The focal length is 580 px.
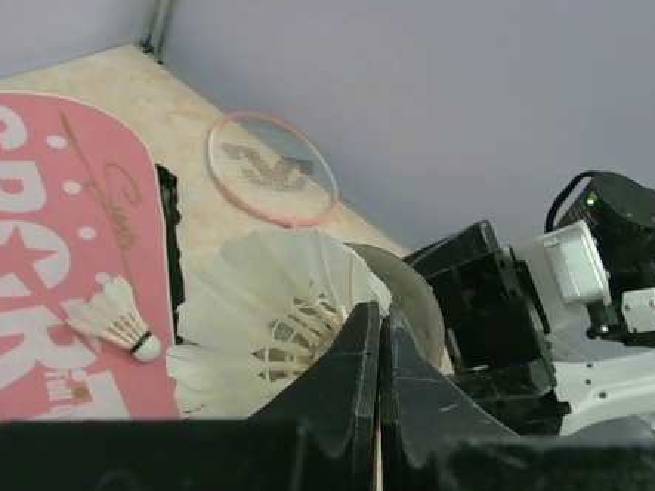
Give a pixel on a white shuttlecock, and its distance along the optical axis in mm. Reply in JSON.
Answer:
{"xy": [271, 315], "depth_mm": 169}

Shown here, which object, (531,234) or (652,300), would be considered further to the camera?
(531,234)

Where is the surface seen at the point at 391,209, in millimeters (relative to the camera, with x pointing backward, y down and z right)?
(-948, -60, 105)

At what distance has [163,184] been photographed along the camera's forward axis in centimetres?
75.1

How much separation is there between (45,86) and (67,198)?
8.84 inches

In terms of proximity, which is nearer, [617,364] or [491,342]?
[491,342]

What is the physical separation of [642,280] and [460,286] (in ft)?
0.46

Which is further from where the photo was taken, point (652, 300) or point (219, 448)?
point (652, 300)

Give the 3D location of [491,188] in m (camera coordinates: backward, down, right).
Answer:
(-0.848, -0.085, 0.245)

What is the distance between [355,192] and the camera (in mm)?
952

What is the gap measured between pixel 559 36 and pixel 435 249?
477mm

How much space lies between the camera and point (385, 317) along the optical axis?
147mm

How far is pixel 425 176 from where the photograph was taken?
0.89m

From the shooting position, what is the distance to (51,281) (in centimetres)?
60.3

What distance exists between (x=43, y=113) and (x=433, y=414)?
2.530 feet

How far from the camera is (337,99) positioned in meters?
0.90

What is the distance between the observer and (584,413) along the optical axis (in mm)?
558

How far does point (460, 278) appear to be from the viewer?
39.5 cm
